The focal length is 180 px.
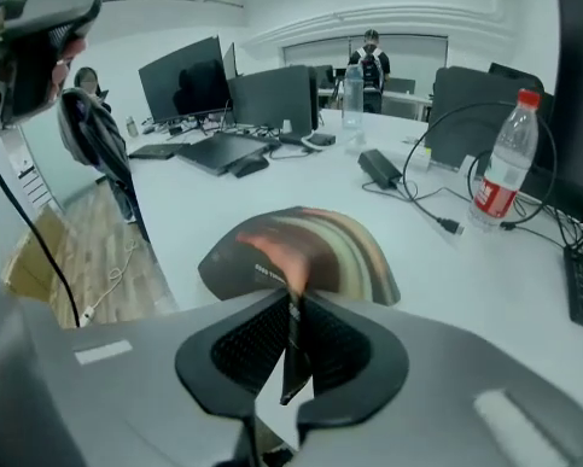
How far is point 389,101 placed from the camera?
2.237 metres

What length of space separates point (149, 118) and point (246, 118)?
2886mm

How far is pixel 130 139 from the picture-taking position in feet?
4.119

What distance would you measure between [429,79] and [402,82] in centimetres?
47.2

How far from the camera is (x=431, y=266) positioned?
0.209 m

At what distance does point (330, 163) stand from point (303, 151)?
0.116m

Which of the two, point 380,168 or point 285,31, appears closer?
point 380,168

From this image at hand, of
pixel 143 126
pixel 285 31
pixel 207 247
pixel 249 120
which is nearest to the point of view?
pixel 207 247

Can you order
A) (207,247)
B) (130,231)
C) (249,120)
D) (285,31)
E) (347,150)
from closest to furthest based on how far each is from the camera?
(207,247)
(347,150)
(249,120)
(130,231)
(285,31)

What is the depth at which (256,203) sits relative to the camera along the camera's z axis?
0.344 metres

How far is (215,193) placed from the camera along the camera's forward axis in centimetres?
38.7

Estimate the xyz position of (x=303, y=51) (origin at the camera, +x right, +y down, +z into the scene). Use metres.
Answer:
(0.251, -3.963, 2.751)

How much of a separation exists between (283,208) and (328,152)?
11.02 inches

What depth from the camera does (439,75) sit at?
244 millimetres

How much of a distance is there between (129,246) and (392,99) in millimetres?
3564

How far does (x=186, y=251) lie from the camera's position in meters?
0.272

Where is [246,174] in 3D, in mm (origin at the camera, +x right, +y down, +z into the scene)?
(-114, -147, 432)

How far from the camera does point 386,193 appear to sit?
0.322 metres

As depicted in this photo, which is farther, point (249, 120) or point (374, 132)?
point (249, 120)

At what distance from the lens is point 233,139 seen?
23.09 inches

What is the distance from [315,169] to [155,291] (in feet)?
4.138

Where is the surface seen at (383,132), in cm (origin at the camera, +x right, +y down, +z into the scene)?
(37.9, -40.3, 61.3)
